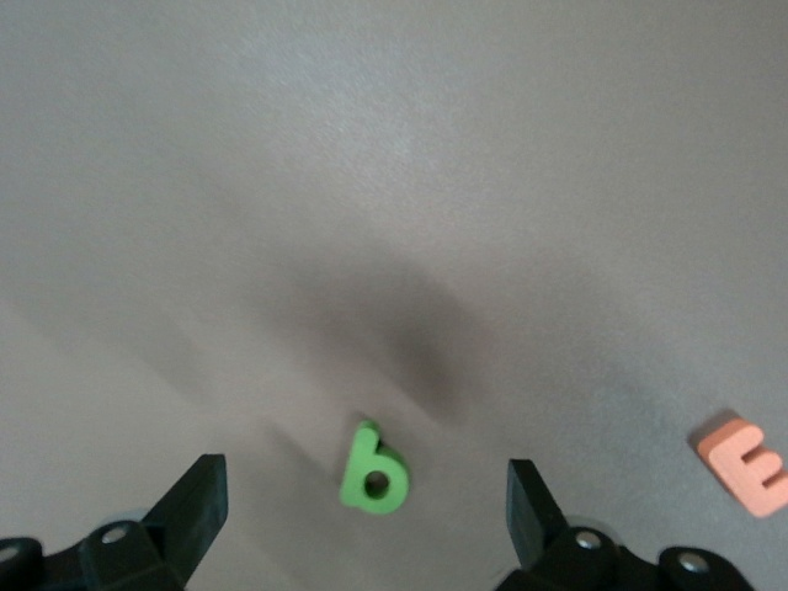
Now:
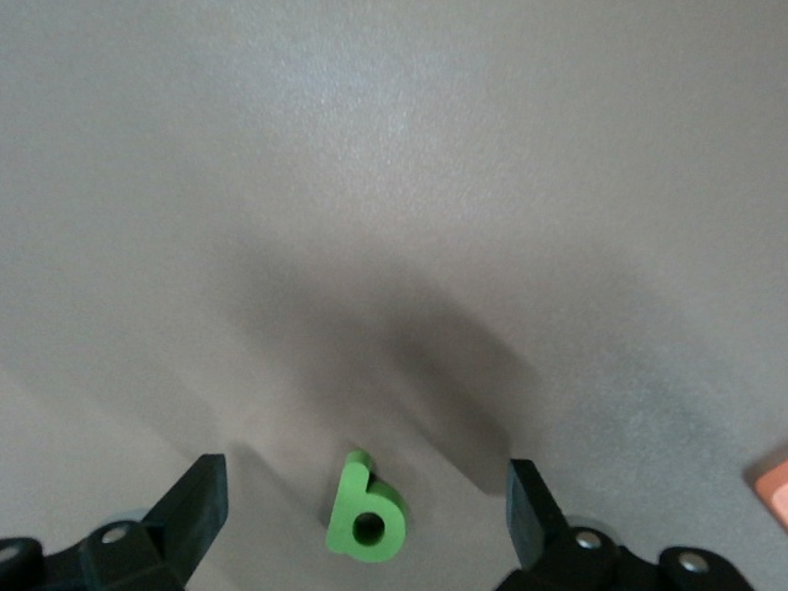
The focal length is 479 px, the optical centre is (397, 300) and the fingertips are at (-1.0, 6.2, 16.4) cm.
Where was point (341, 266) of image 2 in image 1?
[355, 265]
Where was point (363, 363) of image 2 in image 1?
[372, 347]
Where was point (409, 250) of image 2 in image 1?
[412, 252]
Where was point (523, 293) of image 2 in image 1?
[506, 287]
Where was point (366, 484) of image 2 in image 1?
[374, 447]
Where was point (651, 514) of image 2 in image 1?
[613, 472]
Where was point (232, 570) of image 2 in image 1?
[253, 528]
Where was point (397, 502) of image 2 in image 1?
[401, 463]
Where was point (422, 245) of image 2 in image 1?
[423, 248]
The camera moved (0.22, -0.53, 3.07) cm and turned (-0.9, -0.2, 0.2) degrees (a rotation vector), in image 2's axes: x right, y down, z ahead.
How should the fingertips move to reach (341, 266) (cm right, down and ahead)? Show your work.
In image 1: (355, 265)
Lens distortion: small
Without the rotation = (355, 265) rotated by (0.9, 0.2, -0.2) degrees = (356, 258)
Disparity in x = 356 - 341 = 15 px
Pixels from centre = 356 - 397 = -41 px
Depth = (focal length * move right - pixels from centre * move ahead) / disparity = (479 * 0.22 - (-41) * 3.07) / 15 = (105.38 - (-125.87)) / 15 = 231.25 / 15 = 15.4 cm
Right of the camera = (x - centre x) * depth / focal length = (341 - 397) * 15.4 / 479 = -1.8 cm
Down from the camera = (y - centre y) * depth / focal length = (266 - 300) * 15.4 / 479 = -1.1 cm
Offset = (right, down, depth) - fingertips = (-1.8, -1.1, 15.4) - (-1.0, 6.2, 16.4) = (-0.8, -7.3, -1.0) cm
Would closing now pinch that exact spot? no
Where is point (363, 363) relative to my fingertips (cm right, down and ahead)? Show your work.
In image 1: (372, 347)
Lens distortion: small
Without the rotation = (372, 347) rotated by (0.9, 0.2, -0.2) degrees = (374, 339)
Disparity in y = 339 - 363 = -24 px
Pixels from centre = 339 - 300 = 39 px
Depth = (focal length * move down - pixels from centre * move ahead) / disparity = (479 * (-0.53) - 39 * 3.07) / (-24) = (-253.87 - 119.73) / (-24) = -373.6 / (-24) = 15.6 cm
Right of the camera = (x - centre x) * depth / focal length = (363 - 397) * 15.6 / 479 = -1.1 cm
Down from the camera = (y - centre y) * depth / focal length = (363 - 300) * 15.6 / 479 = 2.1 cm
Offset = (right, down, depth) - fingertips = (-1.1, 2.1, 15.6) - (-1.0, 6.2, 16.4) = (-0.1, -4.1, -0.8) cm
Would closing now pinch that exact spot? no
